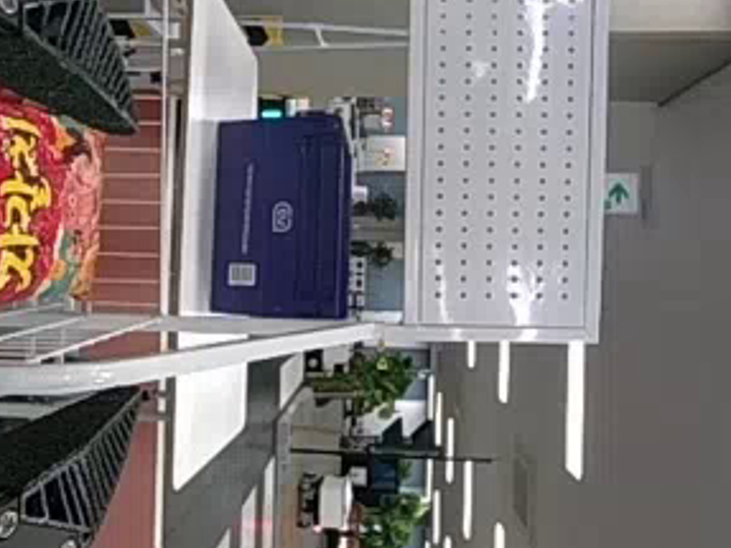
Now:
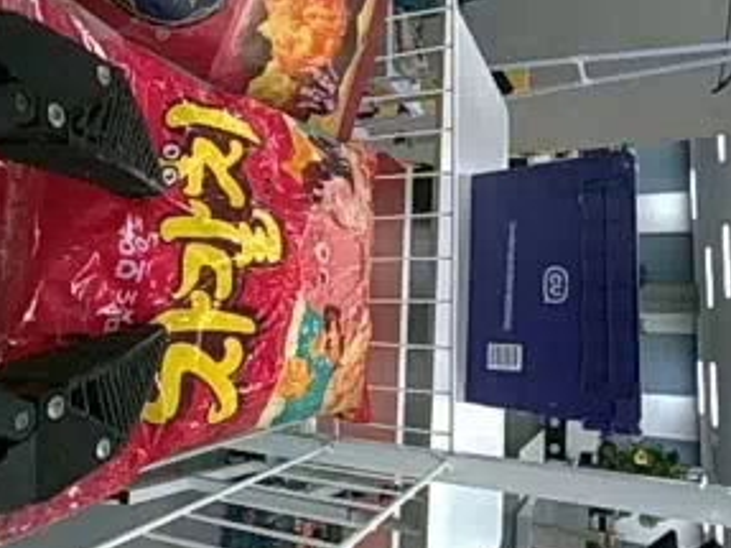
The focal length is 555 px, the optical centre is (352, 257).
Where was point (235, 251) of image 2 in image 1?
[30, 200]
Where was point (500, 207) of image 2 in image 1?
[240, 152]
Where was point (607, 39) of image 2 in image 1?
[346, 6]
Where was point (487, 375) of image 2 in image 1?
[228, 289]
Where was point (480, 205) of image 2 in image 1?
[224, 149]
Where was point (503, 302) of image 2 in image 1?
[241, 230]
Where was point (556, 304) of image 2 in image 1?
[282, 232]
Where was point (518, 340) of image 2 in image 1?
[252, 261]
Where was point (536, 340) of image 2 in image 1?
[266, 260]
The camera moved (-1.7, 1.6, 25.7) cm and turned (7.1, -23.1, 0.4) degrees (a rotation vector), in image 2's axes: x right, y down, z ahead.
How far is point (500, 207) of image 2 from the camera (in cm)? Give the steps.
In image 1: (240, 152)
Lens distortion: small
Without the rotation = (240, 152) rotated by (-7.1, 23.1, -0.4) degrees = (467, 223)
Shift in x = 467 - 500 = -33 px
Pixels from centre = 467 - 352 = 115 px
Depth = (focal length * move right - pixels from centre * move ahead) / shift = (555 * (-1.7) - 115 * 25.7) / (-33) = (-943.5 - 2955.5) / (-33) = -3899 / (-33) = 118.2 cm
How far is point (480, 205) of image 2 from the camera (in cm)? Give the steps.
In image 1: (224, 149)
Lens distortion: small
Without the rotation = (224, 149) rotated by (-7.1, 23.1, -0.4) degrees = (451, 221)
Shift in x = 451 - 480 = -29 px
Pixels from centre = 451 - 352 = 99 px
Depth = (focal length * move right - pixels from centre * move ahead) / shift = (555 * (-1.7) - 99 * 25.7) / (-29) = (-943.5 - 2544.3) / (-29) = -3487.8 / (-29) = 120.3 cm
